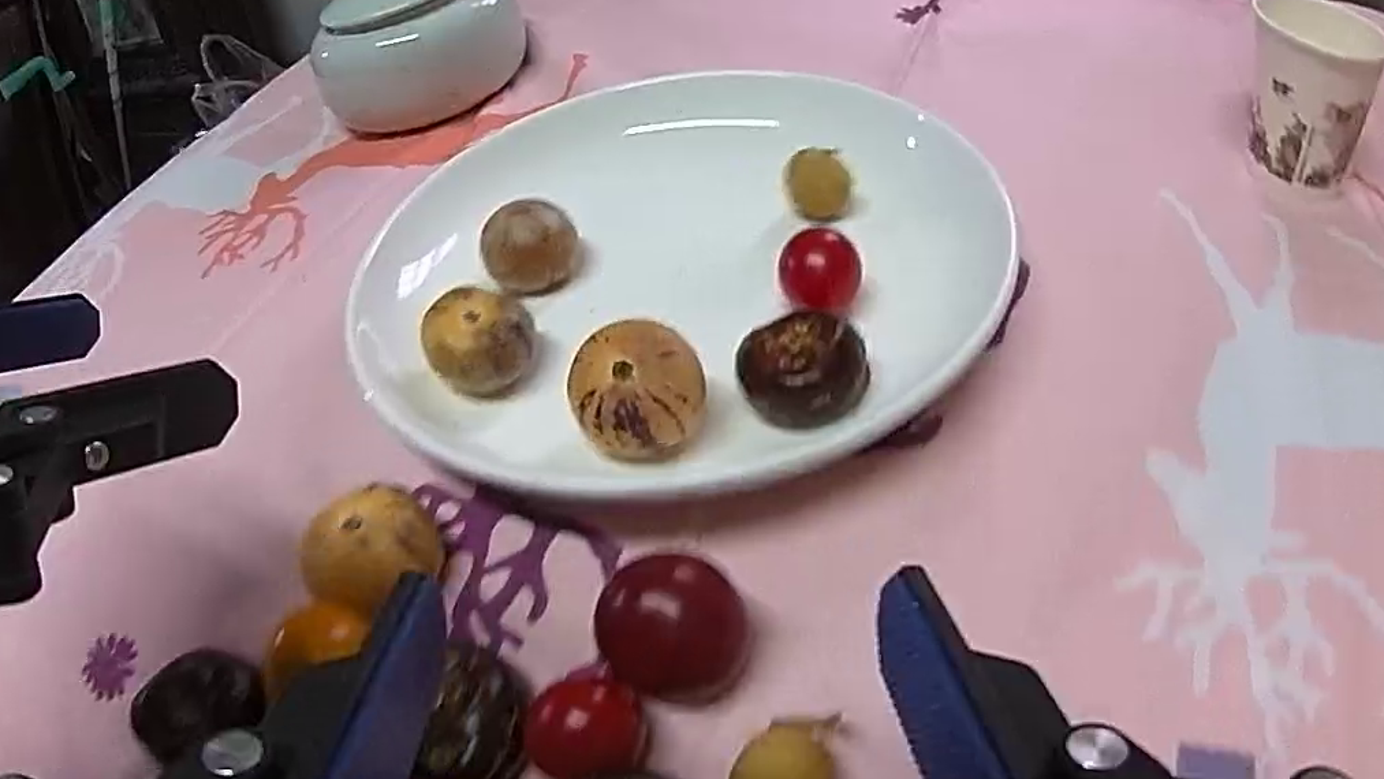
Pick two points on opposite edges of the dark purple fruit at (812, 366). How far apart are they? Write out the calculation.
Physical span ≈ 4.0 cm
Edges: (746, 396), (862, 344)
Apparent span = √((862 − 746)² + (396 − 344)²) = 127 px
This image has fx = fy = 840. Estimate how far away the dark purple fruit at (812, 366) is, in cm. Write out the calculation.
Depth = focal length × physical span / apparent span = 840 × 4.0 / 127 = 26.5 cm
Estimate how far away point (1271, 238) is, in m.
0.289
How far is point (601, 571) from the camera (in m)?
0.249
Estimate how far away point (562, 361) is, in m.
0.311
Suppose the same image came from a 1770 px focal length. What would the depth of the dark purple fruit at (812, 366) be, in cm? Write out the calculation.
Depth = focal length × physical span / apparent span = 1770 × 4.0 / 127 = 55.7 cm
